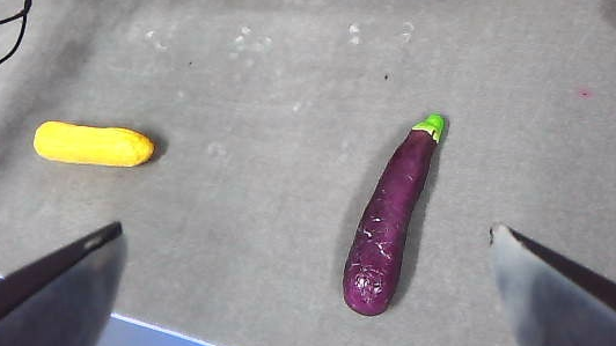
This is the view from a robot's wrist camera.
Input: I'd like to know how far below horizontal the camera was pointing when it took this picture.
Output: 60°
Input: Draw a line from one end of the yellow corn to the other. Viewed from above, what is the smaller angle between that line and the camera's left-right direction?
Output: 14°
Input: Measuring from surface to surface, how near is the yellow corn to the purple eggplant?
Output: 0.223 meters
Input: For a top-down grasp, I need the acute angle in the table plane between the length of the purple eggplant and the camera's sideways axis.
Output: 69°
